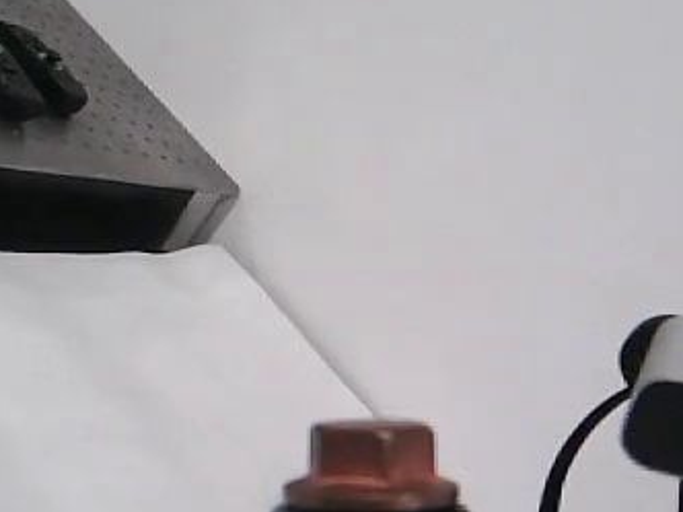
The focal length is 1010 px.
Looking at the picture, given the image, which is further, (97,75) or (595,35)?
(97,75)

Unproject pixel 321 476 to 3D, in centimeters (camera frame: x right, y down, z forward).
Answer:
(-0.2, 2.4, 10.8)

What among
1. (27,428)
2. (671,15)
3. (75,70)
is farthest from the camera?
(75,70)

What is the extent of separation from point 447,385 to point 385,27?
32.4 centimetres

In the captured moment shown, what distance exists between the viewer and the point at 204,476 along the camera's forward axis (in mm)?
703

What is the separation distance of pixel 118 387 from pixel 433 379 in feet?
0.986

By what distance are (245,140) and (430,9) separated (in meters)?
0.228

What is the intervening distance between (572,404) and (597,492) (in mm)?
74

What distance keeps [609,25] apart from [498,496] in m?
0.402

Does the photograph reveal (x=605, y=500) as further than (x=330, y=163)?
No

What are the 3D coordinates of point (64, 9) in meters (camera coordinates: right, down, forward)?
(-0.291, -0.259, 1.096)

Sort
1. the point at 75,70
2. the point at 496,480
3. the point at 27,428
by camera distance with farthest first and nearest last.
the point at 75,70 > the point at 496,480 > the point at 27,428

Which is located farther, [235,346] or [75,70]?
[75,70]

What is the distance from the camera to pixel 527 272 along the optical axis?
0.853 m

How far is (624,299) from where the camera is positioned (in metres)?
0.812

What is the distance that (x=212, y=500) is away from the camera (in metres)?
0.685

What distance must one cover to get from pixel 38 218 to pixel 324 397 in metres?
0.289

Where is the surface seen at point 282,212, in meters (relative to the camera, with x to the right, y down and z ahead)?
(-0.057, -0.042, 0.984)

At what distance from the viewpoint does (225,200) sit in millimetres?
997

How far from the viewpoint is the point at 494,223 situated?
86.7cm

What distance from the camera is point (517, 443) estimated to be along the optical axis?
0.862 m

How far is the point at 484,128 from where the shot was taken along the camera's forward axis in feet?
2.856

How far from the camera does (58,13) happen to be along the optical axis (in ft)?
3.513
